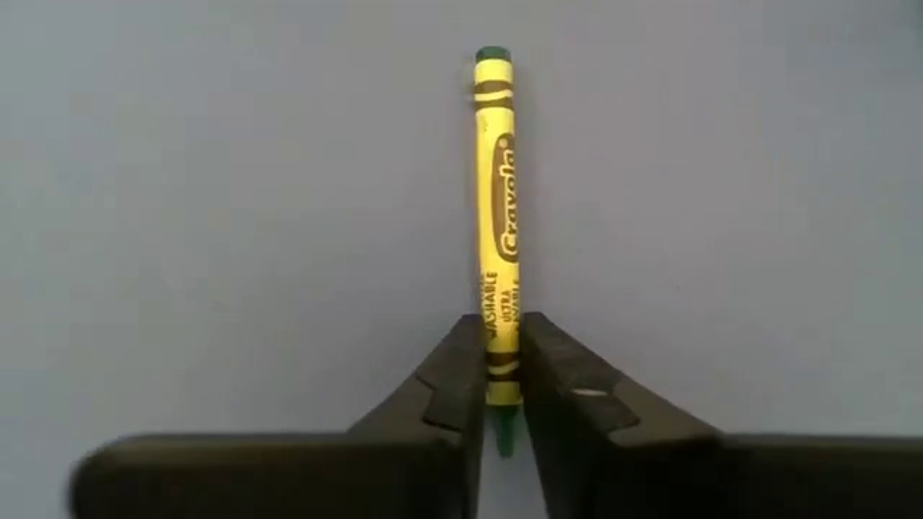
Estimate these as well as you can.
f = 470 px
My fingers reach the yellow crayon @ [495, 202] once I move 4 mm left, 33 mm up and 4 mm back.
